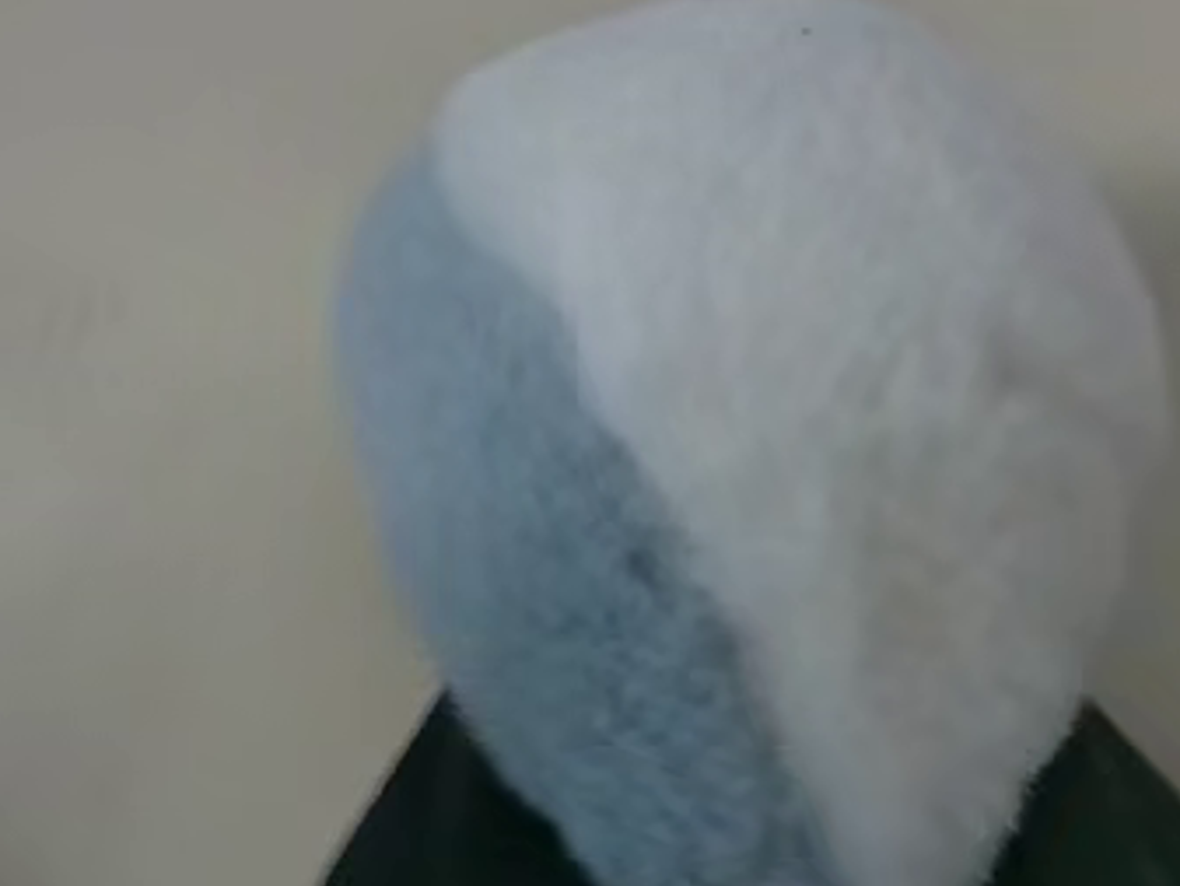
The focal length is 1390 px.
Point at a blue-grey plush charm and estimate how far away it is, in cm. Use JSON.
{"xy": [754, 358], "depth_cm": 6.4}
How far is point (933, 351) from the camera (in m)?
0.066
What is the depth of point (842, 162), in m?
0.070
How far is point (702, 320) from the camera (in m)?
0.065
